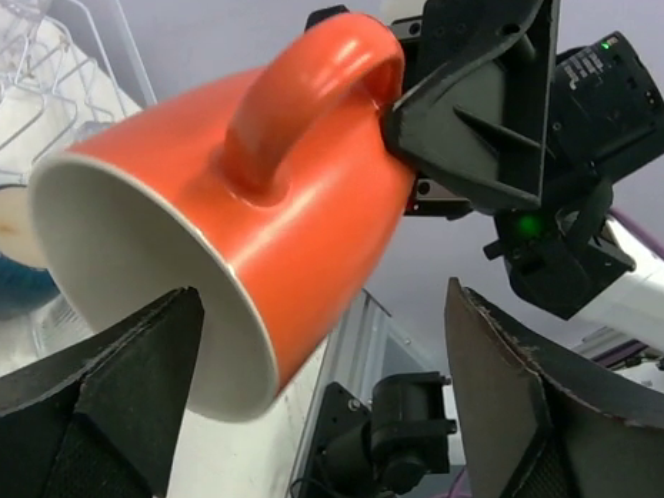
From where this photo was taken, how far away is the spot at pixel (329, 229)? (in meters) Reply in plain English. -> The spot at pixel (329, 229) sits about 0.149 m away.
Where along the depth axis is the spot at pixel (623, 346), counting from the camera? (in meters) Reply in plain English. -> Estimated at 0.674 m.
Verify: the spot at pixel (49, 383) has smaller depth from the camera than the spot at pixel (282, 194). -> Yes
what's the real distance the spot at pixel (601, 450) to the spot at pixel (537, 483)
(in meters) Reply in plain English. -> The distance is about 0.024 m.
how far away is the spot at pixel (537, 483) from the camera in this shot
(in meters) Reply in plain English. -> The camera is 0.090 m from the spot at pixel (537, 483).
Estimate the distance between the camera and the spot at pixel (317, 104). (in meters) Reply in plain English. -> Close to 0.122 m.
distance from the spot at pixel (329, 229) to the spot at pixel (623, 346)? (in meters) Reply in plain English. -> My estimate is 0.649 m.
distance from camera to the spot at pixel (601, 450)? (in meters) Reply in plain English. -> Depth: 0.070 m.
